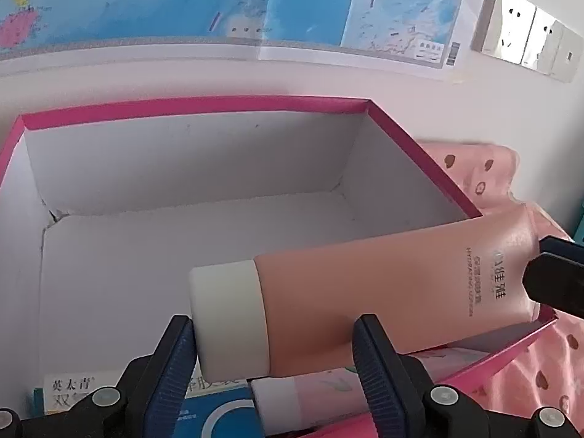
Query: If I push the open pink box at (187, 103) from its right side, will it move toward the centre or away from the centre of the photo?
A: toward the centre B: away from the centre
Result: B
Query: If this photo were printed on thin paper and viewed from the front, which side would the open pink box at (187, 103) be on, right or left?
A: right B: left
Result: B
